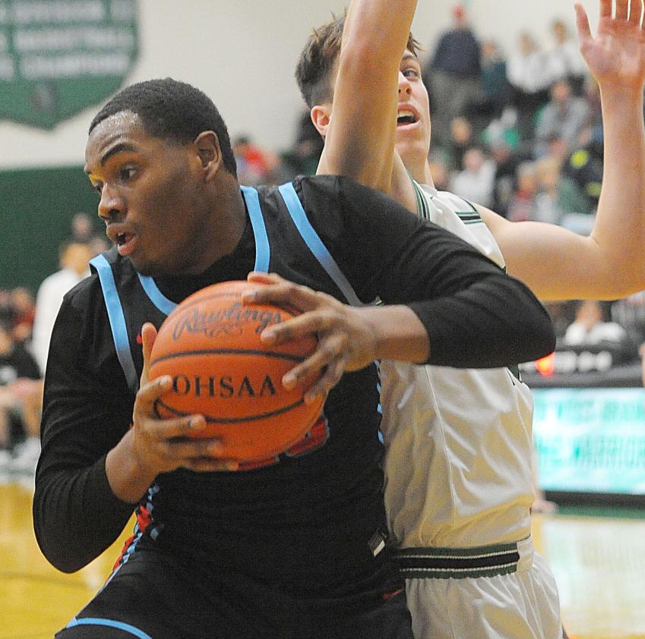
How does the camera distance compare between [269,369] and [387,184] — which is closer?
[269,369]

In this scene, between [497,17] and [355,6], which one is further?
[497,17]

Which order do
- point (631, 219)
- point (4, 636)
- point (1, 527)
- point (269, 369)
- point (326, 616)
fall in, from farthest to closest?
point (1, 527) > point (4, 636) > point (631, 219) > point (326, 616) > point (269, 369)

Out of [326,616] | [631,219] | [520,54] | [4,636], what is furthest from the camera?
[520,54]

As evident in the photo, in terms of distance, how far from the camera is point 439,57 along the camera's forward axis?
57.8 ft

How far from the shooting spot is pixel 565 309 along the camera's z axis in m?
12.5

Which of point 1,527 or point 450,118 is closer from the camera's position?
point 1,527

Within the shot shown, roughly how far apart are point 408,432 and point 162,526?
558 mm

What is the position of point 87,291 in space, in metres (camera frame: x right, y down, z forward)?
(-0.48, -0.06, 2.55)

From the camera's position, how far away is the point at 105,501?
2.30 metres

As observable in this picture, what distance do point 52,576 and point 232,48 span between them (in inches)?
519

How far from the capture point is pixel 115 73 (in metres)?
17.6

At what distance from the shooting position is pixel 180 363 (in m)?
2.07

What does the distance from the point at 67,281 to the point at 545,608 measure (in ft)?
31.7

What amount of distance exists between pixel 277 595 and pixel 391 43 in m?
1.14

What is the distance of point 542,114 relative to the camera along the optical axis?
1614 cm

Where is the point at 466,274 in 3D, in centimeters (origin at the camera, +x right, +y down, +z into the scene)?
(26, -8, 228)

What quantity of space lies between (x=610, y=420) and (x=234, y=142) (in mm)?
10328

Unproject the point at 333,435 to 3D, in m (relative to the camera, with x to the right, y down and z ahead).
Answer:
(0.02, 0.23, 2.51)

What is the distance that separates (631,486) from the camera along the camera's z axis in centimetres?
883

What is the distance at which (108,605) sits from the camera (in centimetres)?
250

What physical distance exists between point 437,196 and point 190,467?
118cm

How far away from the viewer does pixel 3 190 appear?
17.6 m
